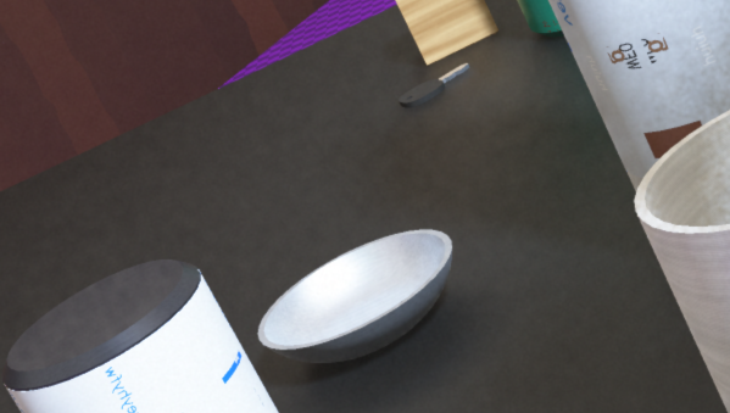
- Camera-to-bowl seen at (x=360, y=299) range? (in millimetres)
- approximately 784 mm
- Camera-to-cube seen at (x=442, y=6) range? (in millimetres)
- approximately 1090 mm
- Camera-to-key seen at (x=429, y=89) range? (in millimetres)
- approximately 1041 mm
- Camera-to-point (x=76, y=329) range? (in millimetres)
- approximately 576 mm
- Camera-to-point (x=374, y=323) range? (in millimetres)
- approximately 708 mm
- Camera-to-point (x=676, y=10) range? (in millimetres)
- approximately 616 mm
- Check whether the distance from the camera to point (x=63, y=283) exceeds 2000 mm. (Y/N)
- N
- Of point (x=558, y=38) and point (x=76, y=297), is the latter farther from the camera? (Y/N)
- N
